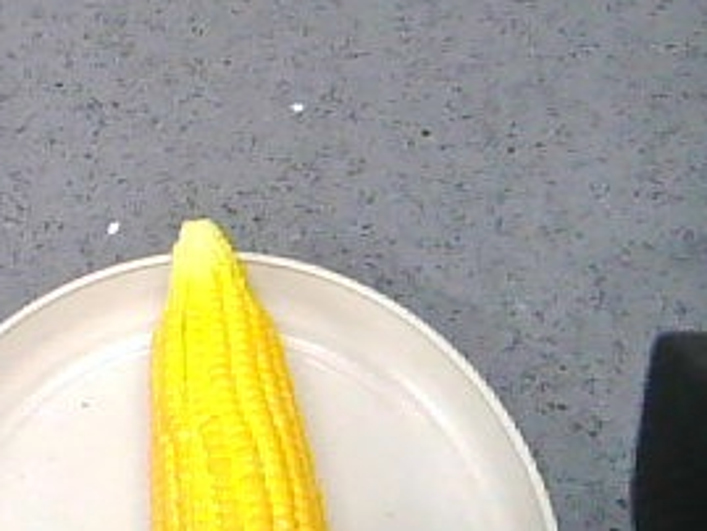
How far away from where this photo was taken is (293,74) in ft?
1.62

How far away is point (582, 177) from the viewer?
1.563ft

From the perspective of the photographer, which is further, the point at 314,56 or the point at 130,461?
the point at 314,56

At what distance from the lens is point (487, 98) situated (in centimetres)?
49.2

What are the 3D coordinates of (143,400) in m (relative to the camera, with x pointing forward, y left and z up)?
(0.411, 0.065, -0.042)

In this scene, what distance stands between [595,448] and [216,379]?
4.94 inches

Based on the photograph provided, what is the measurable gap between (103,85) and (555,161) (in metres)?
0.17

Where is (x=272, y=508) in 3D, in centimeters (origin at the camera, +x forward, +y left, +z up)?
(35.5, 2.2, -6.3)

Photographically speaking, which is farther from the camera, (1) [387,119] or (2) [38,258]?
(1) [387,119]

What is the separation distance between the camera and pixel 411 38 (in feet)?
1.66

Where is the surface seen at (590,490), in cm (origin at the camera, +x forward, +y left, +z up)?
(41.8, -7.0, -6.7)

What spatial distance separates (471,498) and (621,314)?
9.1 cm

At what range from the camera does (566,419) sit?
42.9cm

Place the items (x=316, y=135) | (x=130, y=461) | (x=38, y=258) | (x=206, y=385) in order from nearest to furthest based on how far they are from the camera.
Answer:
1. (x=206, y=385)
2. (x=130, y=461)
3. (x=38, y=258)
4. (x=316, y=135)

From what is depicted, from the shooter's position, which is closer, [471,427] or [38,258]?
[471,427]

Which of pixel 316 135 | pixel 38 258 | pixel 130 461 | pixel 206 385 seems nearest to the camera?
pixel 206 385

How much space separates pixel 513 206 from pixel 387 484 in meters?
0.12

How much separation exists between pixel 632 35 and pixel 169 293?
0.720 feet

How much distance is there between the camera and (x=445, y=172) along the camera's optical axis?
474 mm

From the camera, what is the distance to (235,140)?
1.562 feet

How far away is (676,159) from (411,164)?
0.09 meters

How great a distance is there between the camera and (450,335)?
44.1 centimetres

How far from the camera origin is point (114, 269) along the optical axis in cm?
41.5
